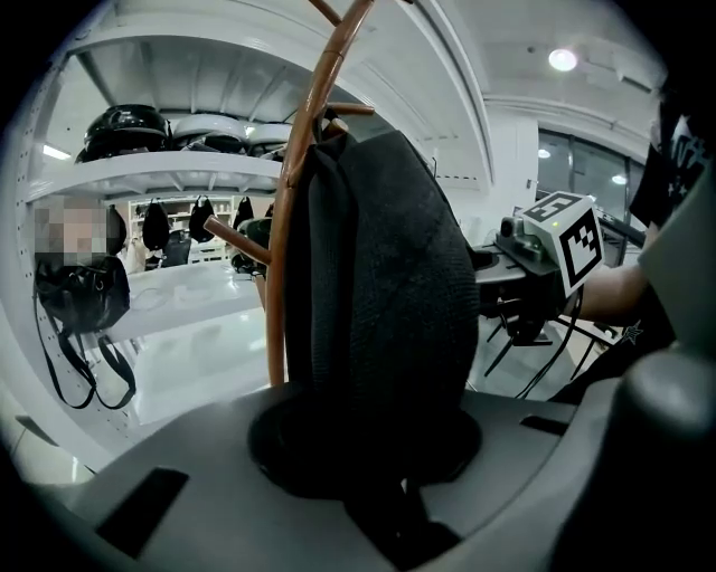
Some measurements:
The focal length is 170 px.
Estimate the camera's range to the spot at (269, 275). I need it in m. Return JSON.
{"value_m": 0.220}
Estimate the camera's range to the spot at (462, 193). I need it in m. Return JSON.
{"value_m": 3.317}
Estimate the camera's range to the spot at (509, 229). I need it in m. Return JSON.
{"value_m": 0.150}
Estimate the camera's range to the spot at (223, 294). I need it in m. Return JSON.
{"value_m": 0.502}
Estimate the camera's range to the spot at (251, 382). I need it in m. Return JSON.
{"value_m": 0.631}
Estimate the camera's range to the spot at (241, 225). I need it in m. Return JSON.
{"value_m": 0.709}
